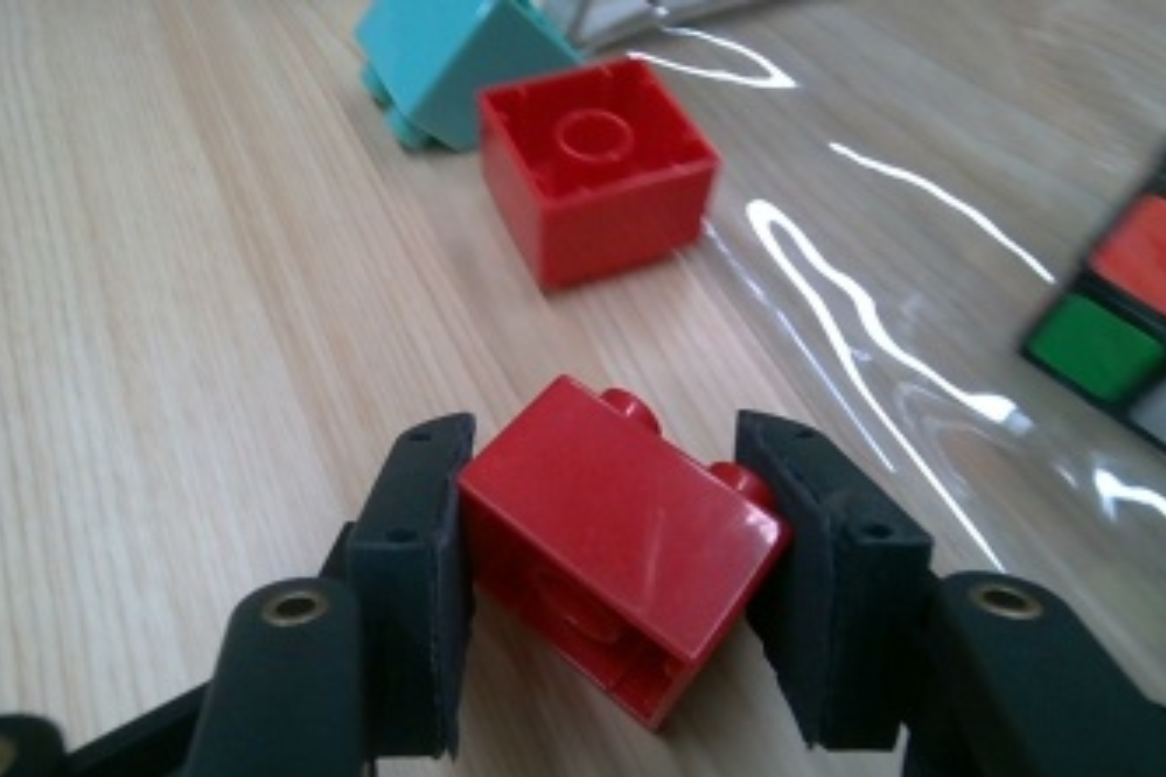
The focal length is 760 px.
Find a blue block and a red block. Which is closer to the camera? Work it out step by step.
Blue block: pixel (446, 47), depth ≈ 13.9 cm
Red block: pixel (628, 540), depth ≈ 7.1 cm
Depths: 7.1 < 13.9
Closer: red block
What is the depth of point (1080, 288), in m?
0.12
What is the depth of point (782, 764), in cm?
9.7
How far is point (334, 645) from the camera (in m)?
0.06
